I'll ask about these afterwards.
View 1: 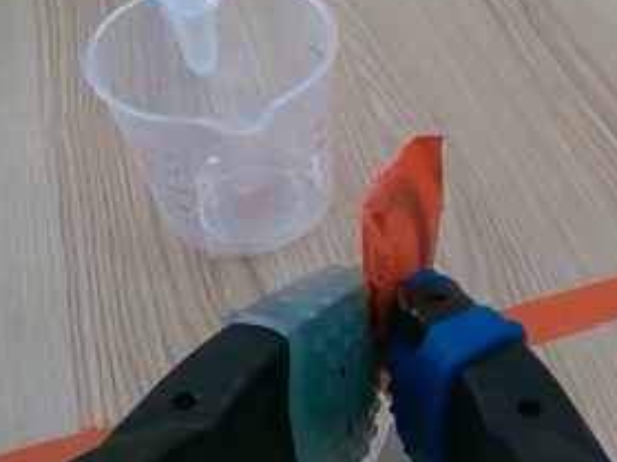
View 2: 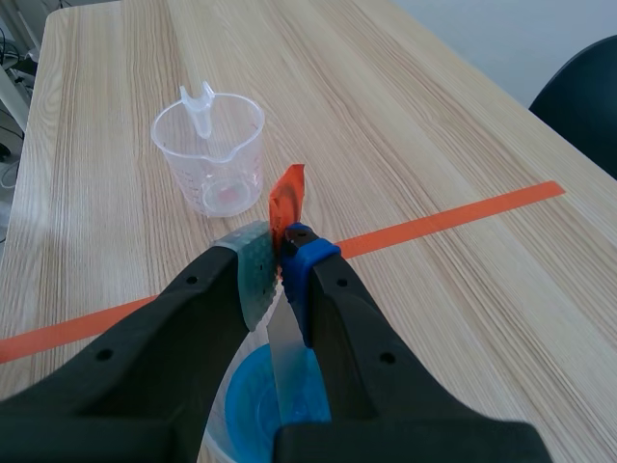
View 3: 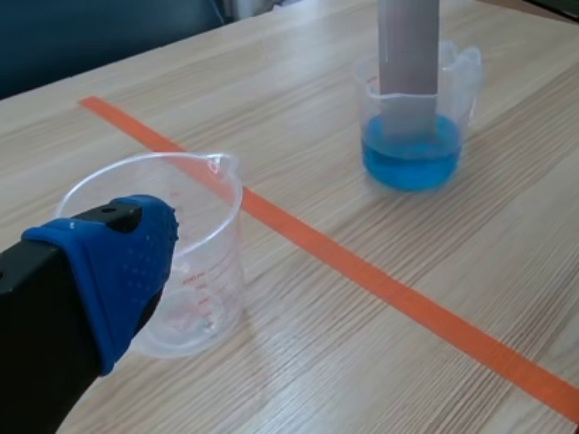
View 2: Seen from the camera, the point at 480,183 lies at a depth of 0.39m.
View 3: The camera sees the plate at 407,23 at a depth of 0.35m.
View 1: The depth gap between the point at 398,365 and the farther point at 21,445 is 0.22m.
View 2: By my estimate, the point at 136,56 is 0.56m from the camera.
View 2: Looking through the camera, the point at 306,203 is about 0.37m away.
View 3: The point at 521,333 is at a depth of 0.31m.
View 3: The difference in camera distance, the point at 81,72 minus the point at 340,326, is 0.38m.
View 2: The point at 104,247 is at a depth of 0.34m.
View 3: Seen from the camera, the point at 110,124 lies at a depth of 0.54m.
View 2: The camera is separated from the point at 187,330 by 0.08m.
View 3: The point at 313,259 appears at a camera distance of 0.37m.
